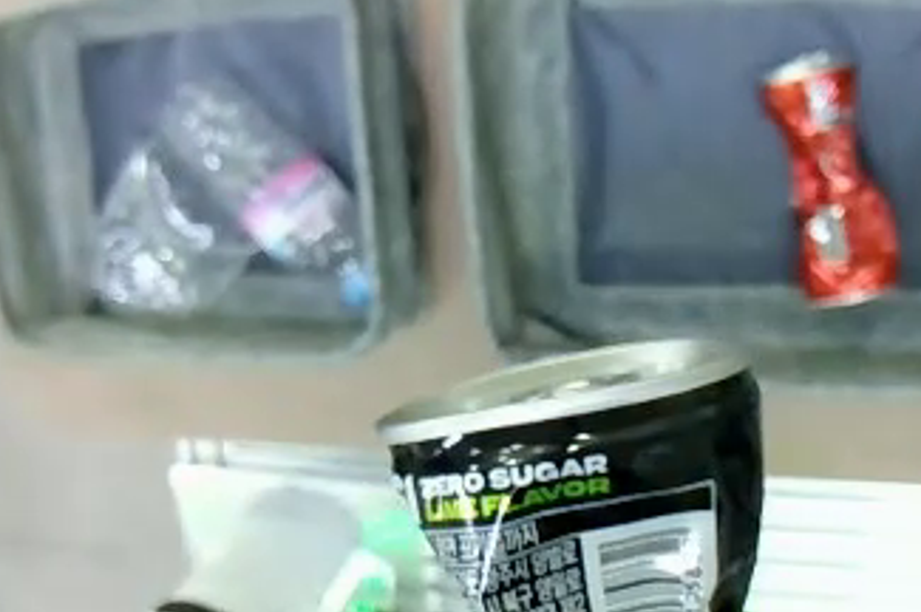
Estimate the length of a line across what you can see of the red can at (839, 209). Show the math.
Real size ≈ 12.8 cm
Opposite edges: (807, 54), (859, 301)
Size in the image = √((859 - 807)² + (301 - 54)²) = 252 px
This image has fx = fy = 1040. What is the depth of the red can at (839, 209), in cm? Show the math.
Depth = focal length · real size / size in the image = 1040 · 12.8 / 252 = 52.8 cm
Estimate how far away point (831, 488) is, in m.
0.770
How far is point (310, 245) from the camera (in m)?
0.580
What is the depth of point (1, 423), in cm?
198.1
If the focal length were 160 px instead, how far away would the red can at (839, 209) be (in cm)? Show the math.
Depth = focal length · real size / size in the image = 160 · 12.8 / 252 = 8.1 cm
